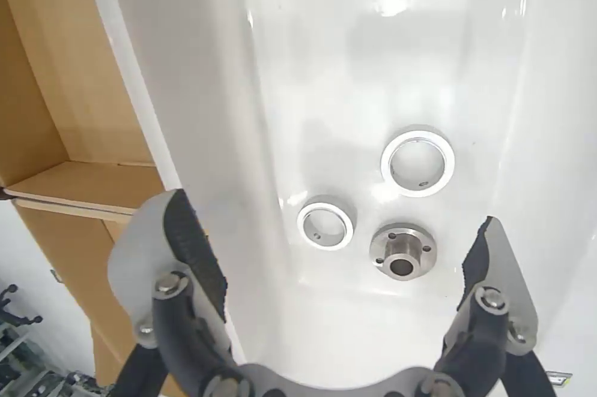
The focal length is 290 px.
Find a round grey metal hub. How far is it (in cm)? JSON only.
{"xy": [403, 251], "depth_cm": 22.6}
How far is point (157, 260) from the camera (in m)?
0.09
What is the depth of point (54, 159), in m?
0.28
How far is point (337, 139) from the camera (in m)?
0.21
